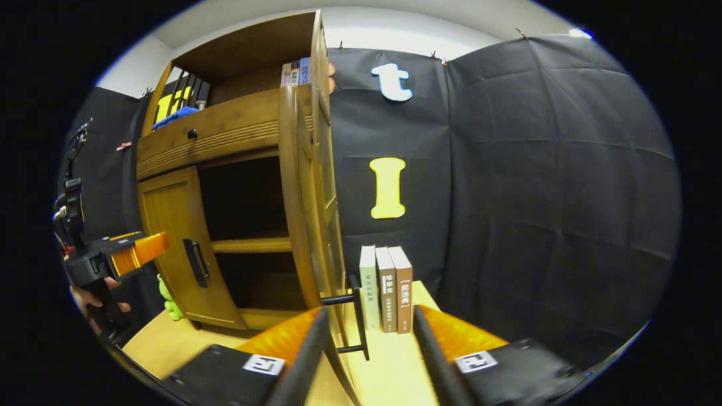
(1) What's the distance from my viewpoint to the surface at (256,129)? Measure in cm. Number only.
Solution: 37.4
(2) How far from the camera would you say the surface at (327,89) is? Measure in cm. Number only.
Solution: 67.6
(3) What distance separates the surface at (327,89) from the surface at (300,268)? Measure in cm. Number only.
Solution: 76.5
